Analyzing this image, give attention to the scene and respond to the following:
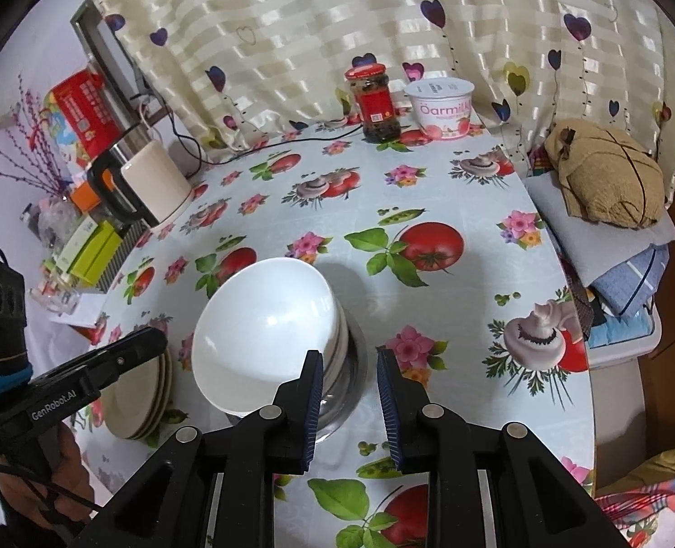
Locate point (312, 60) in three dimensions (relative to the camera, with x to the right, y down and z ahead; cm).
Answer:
(-5.3, -42.5, 43.5)

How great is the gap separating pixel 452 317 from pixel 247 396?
17.0 cm

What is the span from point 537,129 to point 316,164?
485mm

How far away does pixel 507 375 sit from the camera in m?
0.174

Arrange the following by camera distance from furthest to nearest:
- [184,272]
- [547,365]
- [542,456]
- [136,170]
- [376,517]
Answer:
1. [136,170]
2. [184,272]
3. [547,365]
4. [376,517]
5. [542,456]

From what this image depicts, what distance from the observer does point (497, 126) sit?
0.419 metres

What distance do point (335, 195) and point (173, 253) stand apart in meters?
0.311

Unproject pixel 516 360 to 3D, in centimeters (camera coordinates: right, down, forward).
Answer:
(13.9, 6.6, 17.7)

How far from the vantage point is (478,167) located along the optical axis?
32.6 cm

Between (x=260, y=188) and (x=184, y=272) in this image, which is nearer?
(x=184, y=272)

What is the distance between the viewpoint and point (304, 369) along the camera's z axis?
0.101 meters

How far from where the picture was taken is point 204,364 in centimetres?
17.0

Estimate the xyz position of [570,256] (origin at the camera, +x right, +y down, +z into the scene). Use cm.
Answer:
(44.0, -4.0, 39.3)

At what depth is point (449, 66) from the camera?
0.404 m

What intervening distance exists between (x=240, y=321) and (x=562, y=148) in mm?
604

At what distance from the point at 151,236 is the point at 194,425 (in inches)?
18.96

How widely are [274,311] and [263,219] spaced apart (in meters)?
0.249

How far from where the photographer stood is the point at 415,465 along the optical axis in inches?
2.46

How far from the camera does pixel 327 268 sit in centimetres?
29.8

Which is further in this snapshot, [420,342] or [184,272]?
[184,272]

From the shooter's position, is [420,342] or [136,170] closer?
[420,342]

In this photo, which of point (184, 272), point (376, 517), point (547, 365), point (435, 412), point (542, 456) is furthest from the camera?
point (184, 272)

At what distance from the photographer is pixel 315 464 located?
7.10 inches
